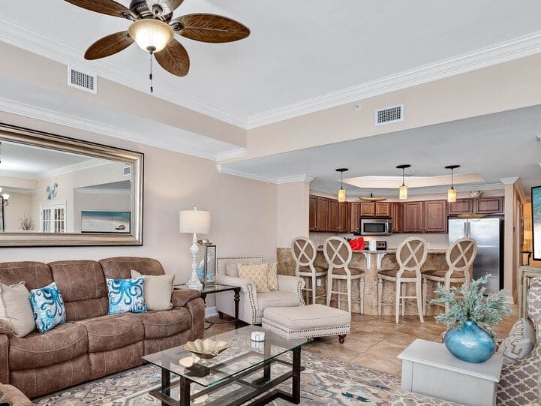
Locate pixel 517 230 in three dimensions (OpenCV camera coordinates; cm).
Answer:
(426, 56, 728)

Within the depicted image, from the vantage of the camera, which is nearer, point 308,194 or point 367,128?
point 367,128

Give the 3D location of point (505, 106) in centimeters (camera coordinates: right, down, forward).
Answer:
(181, -73, 337)

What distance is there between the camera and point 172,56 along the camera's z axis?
237cm

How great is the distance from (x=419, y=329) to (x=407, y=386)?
124 inches

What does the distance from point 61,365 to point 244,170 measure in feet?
12.8

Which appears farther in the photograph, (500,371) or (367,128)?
(367,128)

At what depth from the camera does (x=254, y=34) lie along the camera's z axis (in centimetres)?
288

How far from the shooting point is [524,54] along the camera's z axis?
3.33 meters

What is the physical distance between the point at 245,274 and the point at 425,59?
2.96m

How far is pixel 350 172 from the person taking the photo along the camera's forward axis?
20.4 ft

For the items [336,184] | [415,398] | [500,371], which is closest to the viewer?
[415,398]

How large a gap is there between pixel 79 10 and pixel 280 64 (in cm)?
169

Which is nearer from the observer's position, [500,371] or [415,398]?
[415,398]

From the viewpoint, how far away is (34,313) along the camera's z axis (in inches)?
96.5

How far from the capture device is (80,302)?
9.86 feet

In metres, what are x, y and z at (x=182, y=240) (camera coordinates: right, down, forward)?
(-1.20, 0.51, 4.57)

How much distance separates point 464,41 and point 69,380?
13.3 ft

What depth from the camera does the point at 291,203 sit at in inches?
257

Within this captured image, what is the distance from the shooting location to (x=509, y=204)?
23.1ft

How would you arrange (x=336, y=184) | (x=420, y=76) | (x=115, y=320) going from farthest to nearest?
1. (x=336, y=184)
2. (x=420, y=76)
3. (x=115, y=320)

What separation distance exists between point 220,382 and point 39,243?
2364mm

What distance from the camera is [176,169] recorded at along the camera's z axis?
4596mm
